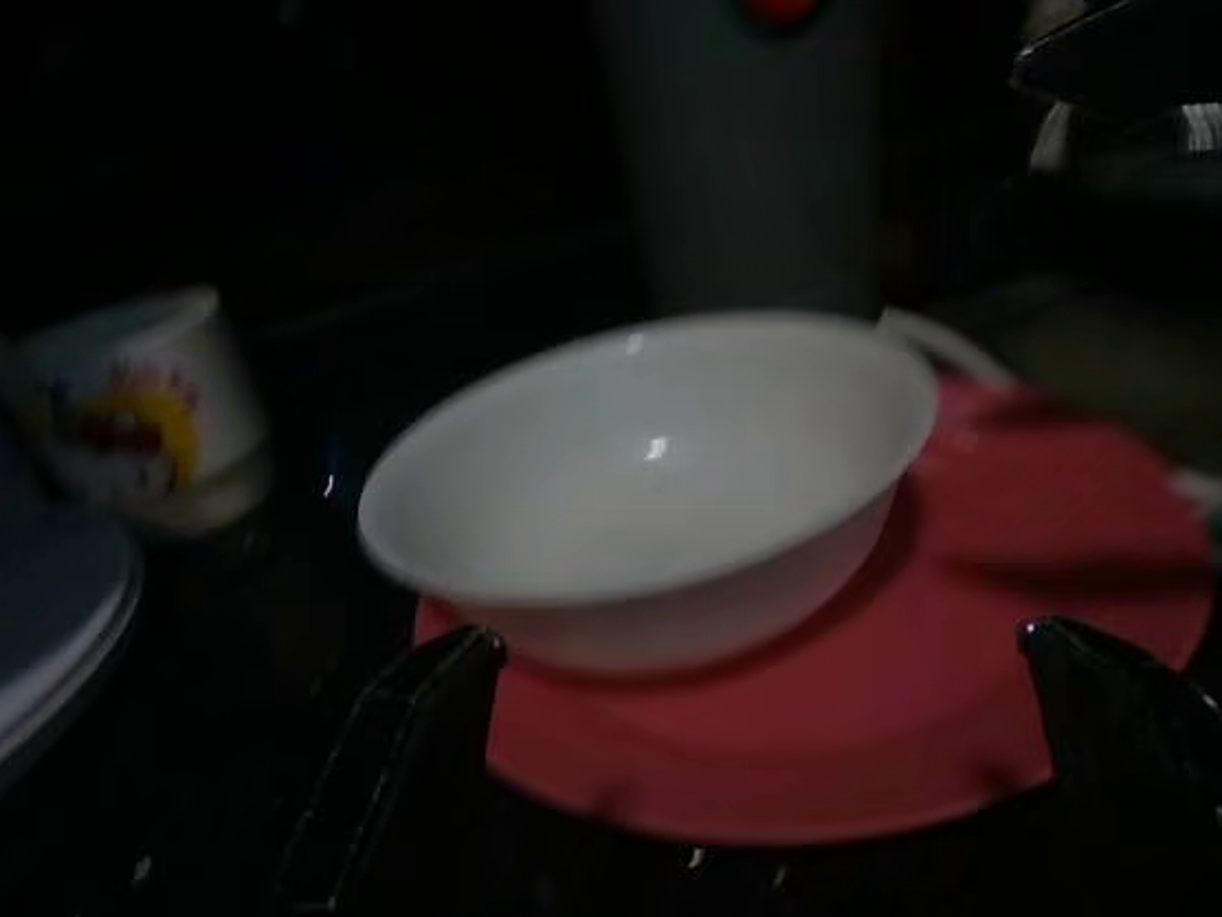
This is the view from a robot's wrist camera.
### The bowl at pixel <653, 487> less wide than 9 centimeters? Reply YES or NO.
NO

